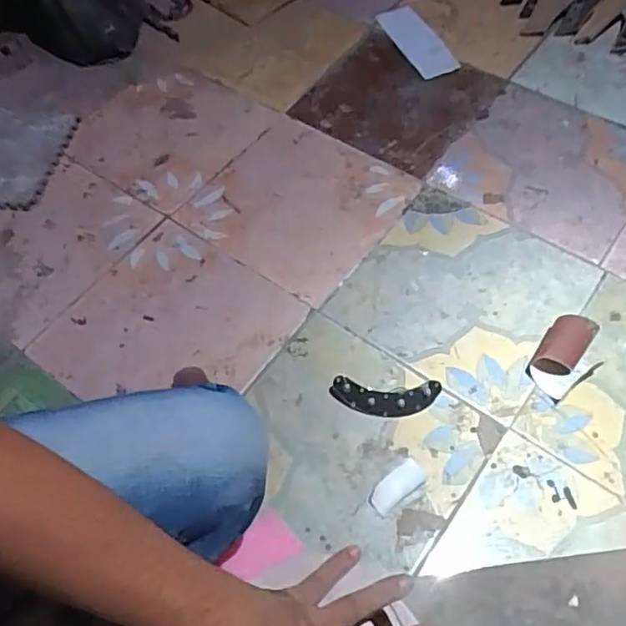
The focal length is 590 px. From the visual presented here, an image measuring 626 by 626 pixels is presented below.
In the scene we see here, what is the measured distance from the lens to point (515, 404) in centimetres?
101.8

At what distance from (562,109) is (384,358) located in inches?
29.40

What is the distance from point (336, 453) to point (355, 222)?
48.8 cm

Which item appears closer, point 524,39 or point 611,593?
point 611,593

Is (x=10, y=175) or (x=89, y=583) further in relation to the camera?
(x=10, y=175)

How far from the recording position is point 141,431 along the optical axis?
42.5 cm

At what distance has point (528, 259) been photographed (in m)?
1.168

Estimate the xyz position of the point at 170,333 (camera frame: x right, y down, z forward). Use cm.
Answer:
(-27.2, 3.9, 113.6)

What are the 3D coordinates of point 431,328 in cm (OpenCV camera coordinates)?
(21.9, 2.8, 109.6)

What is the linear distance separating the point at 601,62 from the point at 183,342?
1181mm

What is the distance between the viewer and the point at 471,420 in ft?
3.312

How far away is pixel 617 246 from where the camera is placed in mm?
1159

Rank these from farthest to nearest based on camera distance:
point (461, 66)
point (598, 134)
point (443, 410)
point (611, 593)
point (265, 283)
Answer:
point (461, 66)
point (598, 134)
point (265, 283)
point (443, 410)
point (611, 593)

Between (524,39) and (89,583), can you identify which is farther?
(524,39)

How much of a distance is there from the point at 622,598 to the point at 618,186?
0.959 m

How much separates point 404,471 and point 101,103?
1.138 meters

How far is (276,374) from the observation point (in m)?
1.073

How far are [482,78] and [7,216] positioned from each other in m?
1.134

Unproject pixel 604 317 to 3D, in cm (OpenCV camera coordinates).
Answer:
(53.6, 0.8, 109.2)

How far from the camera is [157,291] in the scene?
116.8 centimetres

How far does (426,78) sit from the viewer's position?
1433mm

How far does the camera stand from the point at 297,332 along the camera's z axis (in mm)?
1107

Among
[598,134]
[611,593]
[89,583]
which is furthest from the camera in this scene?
[598,134]
